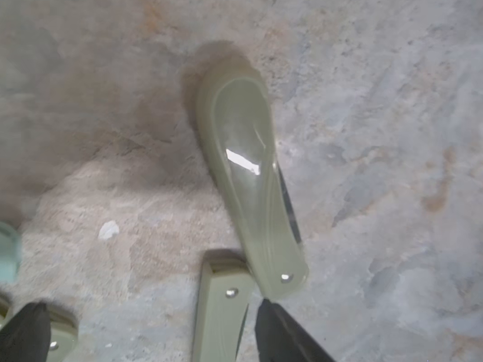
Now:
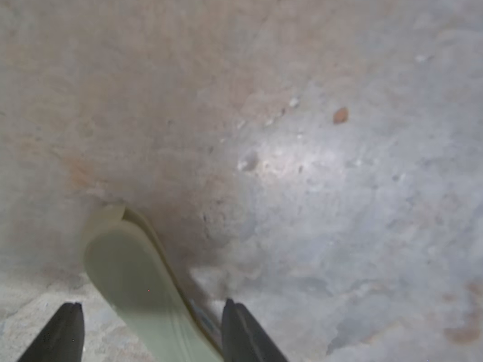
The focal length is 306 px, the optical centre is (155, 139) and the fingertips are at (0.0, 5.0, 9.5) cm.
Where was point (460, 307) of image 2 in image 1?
[436, 175]
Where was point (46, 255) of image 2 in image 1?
[101, 114]
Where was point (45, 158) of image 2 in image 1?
out of view
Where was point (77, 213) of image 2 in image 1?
[142, 64]
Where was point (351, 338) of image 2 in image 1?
[353, 209]
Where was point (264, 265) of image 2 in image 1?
[297, 129]
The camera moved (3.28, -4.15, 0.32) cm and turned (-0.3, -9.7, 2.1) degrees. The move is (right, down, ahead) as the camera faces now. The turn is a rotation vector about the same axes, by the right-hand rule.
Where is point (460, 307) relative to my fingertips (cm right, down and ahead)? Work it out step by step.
Same point in image 1: (436, 175)
Lens distortion: small
Without the rotation = (436, 175) rotated by (0.3, 9.7, -2.1) degrees = (552, 167)
Parallax in y = 167 - 307 = -140 px
Pixels from centre = 167 - 139 = 28 px
Depth = (focal length * move down - pixels from centre * move ahead) / parallax = (306 * (-4.15) - 28 * 0.32) / (-140) = (-1269.9 - 8.96) / (-140) = -1278.86 / (-140) = 9.1 cm
Right of the camera ≈ 9.2 cm
Down from the camera ≈ 4.7 cm
Offset = (right, down, depth) - fingertips = (9.2, 4.7, 9.1) - (0.0, 5.0, 9.5) = (9.2, -0.3, -0.4) cm
Is that point where the fingertips would close? no
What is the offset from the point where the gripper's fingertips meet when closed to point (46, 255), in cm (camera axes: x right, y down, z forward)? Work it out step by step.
Same point in image 1: (101, 114)
Lens distortion: small
Without the rotation = (101, 114) rotated by (0.3, 9.7, -2.1) degrees = (152, 114)
Parallax in y = 114 - 255 = -141 px
Pixels from centre = 114 - 139 = -25 px
Depth = (focal length * move down - pixels from centre * move ahead) / parallax = (306 * (-4.15) - (-25) * 0.32) / (-141) = (-1269.9 - (-8)) / (-141) = -1261.9 / (-141) = 8.9 cm
Right of the camera ≈ -3.2 cm
Down from the camera ≈ 3.2 cm
Offset = (right, down, depth) - fingertips = (-3.2, 3.2, 8.9) - (0.0, 5.0, 9.5) = (-3.2, -1.8, -0.6) cm
Is that point where the fingertips would close? no
